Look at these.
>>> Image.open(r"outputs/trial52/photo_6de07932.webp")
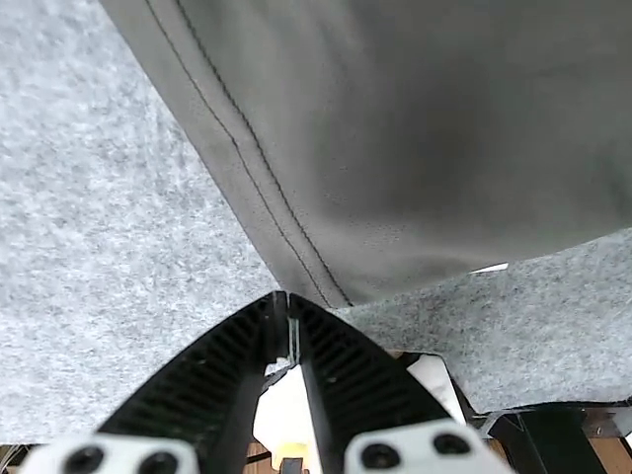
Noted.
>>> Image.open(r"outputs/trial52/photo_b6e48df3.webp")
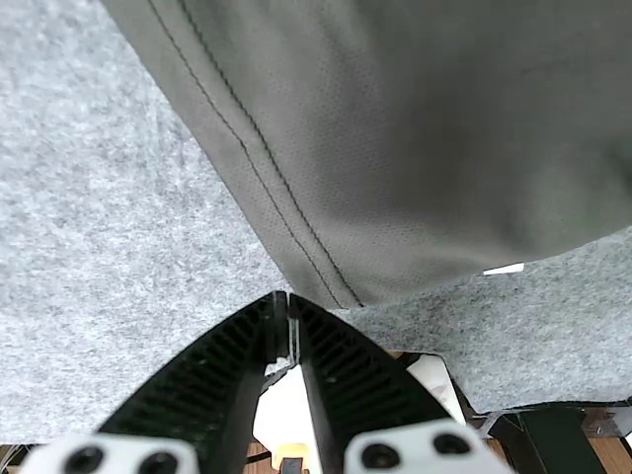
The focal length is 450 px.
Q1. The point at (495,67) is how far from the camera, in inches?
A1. roughly 4.8in

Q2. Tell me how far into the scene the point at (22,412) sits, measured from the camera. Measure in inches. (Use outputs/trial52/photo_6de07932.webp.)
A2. roughly 9.0in

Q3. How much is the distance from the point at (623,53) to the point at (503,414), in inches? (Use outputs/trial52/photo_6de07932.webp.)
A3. roughly 7.9in

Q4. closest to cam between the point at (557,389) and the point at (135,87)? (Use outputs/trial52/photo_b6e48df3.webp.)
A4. the point at (135,87)

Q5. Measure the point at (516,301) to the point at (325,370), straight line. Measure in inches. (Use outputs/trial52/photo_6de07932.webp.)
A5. roughly 5.4in

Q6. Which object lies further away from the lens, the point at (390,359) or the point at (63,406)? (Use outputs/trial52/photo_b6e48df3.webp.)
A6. the point at (63,406)

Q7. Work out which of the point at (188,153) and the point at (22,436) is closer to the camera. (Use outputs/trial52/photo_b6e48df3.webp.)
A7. the point at (188,153)

